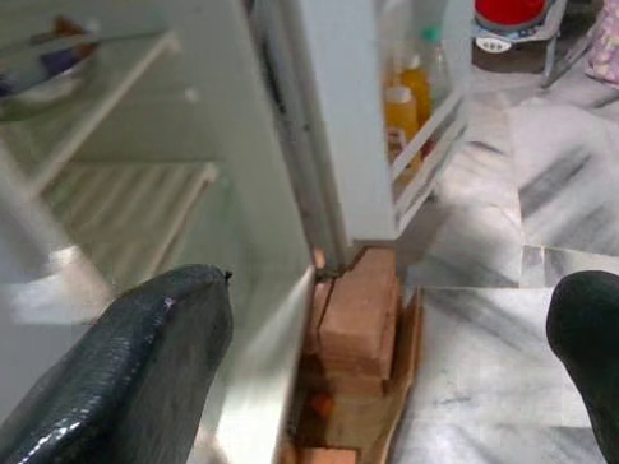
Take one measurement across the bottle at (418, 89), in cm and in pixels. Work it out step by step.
True size ≈ 9.8 cm
Edges: (407, 63), (429, 116)
Size in the image = sqrt((429 - 407)^2 + (116 - 63)^2) = 57 px
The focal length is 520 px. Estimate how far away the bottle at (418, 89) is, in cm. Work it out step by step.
Distance from the camera = focal length * true size / size in the image = 520 * 9.8 / 57 = 89.4 cm
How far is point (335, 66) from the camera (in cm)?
64.9
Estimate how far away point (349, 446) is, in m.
0.901
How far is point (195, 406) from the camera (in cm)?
8.7
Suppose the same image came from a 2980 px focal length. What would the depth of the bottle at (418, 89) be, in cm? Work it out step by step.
Distance from the camera = focal length * true size / size in the image = 2980 * 9.8 / 57 = 512.4 cm
